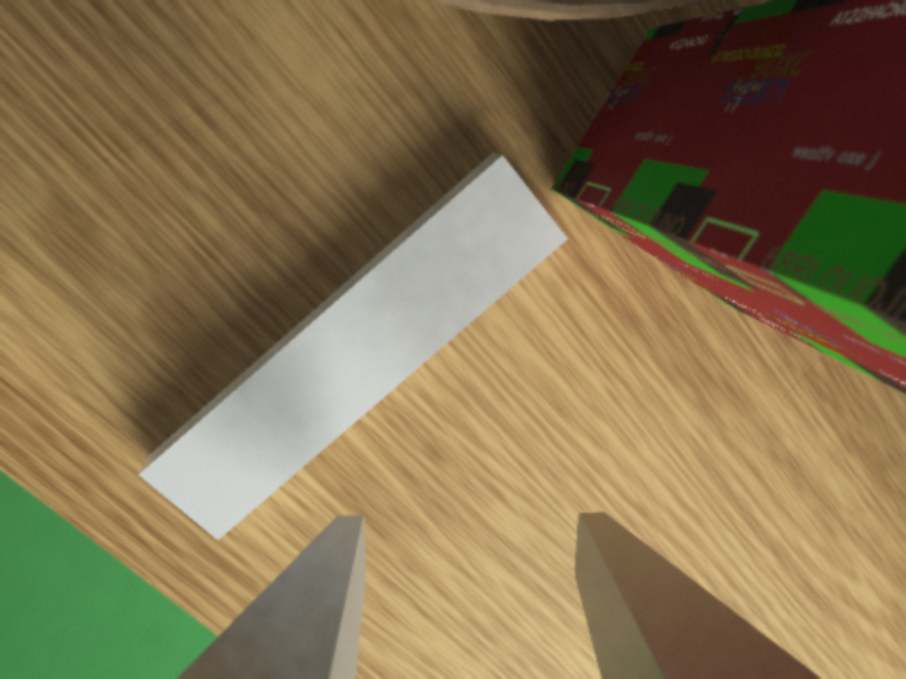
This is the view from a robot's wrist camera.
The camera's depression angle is 70 degrees.
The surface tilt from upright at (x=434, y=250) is 90 degrees.
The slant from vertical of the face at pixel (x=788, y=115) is 0 degrees.
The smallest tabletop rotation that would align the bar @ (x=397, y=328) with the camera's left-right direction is 40 degrees.
